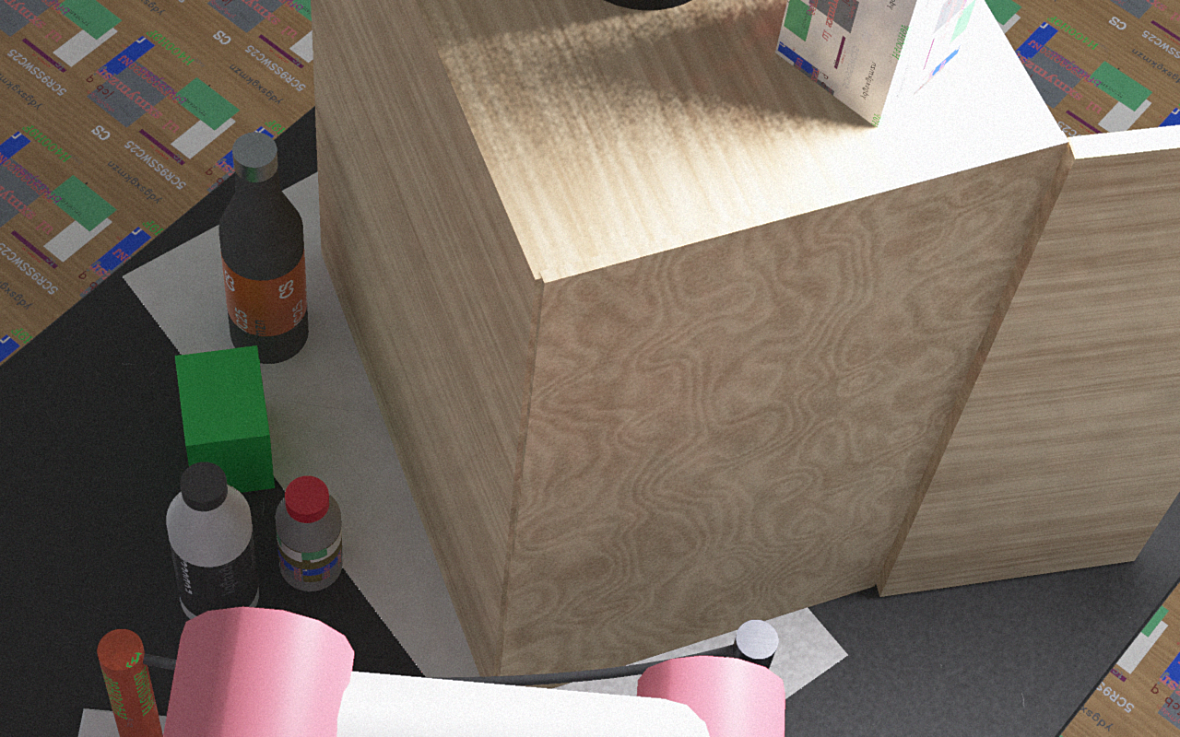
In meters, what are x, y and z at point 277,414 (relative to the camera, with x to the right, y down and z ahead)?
(-0.235, 0.034, 1.660)

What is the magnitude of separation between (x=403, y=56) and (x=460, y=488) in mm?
319

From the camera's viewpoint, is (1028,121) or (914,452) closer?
(1028,121)

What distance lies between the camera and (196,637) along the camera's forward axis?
93.4 centimetres

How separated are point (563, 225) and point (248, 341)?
1.973 feet

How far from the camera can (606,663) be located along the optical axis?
5.117 feet

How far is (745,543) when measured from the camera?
1.467m

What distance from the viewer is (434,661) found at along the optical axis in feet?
5.139

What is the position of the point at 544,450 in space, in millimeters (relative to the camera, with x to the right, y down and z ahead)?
(-26, 46, 1245)

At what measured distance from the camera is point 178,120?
9.655ft

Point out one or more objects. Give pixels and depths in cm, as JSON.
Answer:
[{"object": "bottle", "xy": [263, 256], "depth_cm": 156.2}]

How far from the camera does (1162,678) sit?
2632 millimetres

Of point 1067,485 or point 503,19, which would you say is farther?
point 1067,485

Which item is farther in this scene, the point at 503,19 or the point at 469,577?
the point at 469,577

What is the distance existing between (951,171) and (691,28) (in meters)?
0.160

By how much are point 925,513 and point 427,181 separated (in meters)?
0.447

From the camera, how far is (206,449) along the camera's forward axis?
155.9 cm

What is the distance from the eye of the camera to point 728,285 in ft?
3.814
